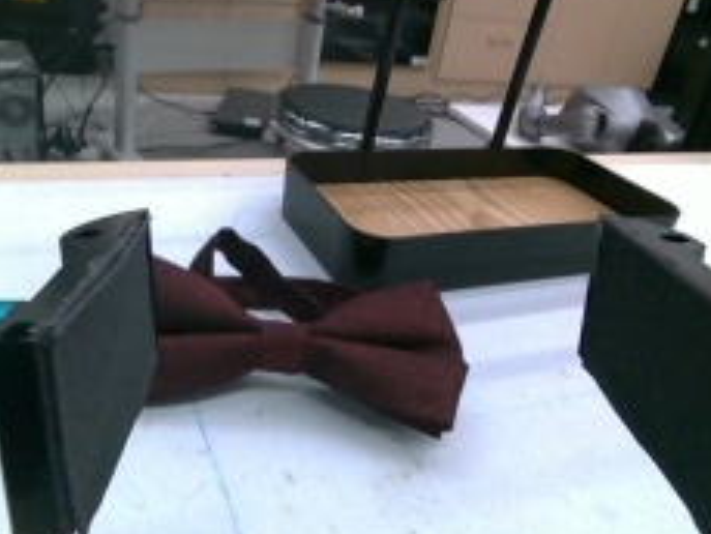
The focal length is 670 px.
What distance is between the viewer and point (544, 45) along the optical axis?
3.228m

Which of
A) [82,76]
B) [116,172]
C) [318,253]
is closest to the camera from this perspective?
[318,253]

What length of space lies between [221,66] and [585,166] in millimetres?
1716

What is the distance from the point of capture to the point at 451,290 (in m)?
0.314

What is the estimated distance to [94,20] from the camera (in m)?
2.494

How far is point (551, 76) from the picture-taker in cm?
333.0

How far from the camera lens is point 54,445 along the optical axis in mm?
69

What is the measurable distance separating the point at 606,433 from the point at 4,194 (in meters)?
0.280

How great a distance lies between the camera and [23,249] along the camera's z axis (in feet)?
0.891

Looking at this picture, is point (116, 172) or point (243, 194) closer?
point (243, 194)

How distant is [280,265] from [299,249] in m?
0.018

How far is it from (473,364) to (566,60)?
3.373 meters

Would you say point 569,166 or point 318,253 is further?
point 569,166

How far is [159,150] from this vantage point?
2093 mm

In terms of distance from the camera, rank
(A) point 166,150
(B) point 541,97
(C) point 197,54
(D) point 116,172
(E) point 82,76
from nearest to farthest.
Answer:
(D) point 116,172 < (C) point 197,54 < (A) point 166,150 < (E) point 82,76 < (B) point 541,97

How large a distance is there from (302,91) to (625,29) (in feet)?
8.561

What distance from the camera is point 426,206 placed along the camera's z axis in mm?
368

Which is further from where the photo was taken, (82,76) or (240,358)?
(82,76)

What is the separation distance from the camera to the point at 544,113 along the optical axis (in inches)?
105.80

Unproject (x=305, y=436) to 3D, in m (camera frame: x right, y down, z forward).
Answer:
(-0.016, 0.053, 0.216)

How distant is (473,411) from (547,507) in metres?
0.041

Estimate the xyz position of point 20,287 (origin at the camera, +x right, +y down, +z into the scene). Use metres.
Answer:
(-0.129, 0.008, 0.248)

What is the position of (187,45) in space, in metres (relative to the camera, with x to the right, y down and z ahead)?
(-0.484, -0.640, 1.867)
